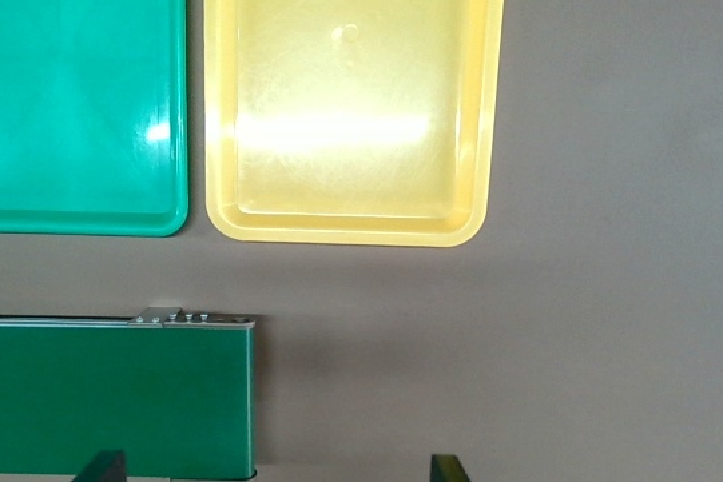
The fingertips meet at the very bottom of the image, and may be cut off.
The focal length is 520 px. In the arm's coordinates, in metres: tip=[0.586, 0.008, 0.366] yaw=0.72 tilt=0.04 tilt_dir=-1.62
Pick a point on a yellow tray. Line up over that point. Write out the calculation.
Yellow tray: at (350, 68)
Spot straight below the gripper: (314, 284)
Error right in the image ≈ 0.038 m
Error up in the image ≈ 0.209 m
Image right, in the arm's axes = (cos(yaw), sin(yaw)) = (cos(0.72), sin(0.72)) = (0.752, 0.659)
Image up, in the arm's axes = (-sin(yaw), cos(yaw)) = (-0.659, 0.752)
Move = error right · image right + error up · image up = 0.038 · (0.752, 0.659) + 0.209 · (-0.659, 0.752) = (-0.109, 0.182) m
New position = tip + move = (0.586, 0.008) + (-0.109, 0.182) = (0.477, 0.190) m
Length of the move = √((-0.109)² + 0.182²) = 0.212 m
Lined up to begin with (within 0.02 m)? 0.212 ≥ 0.02, so no
